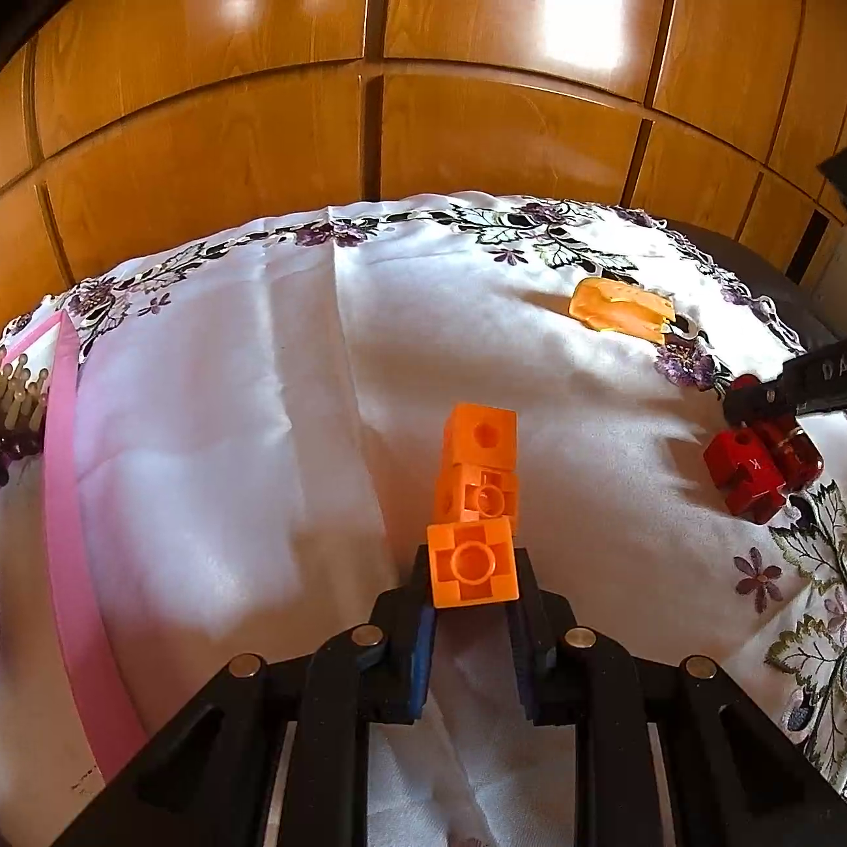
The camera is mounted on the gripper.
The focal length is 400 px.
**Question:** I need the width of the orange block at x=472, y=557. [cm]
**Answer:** 2 centimetres

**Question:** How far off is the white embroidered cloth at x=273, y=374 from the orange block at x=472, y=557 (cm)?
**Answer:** 13 centimetres

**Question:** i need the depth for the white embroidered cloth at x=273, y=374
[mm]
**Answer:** 169 millimetres

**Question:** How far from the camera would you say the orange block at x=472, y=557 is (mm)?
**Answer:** 93 millimetres

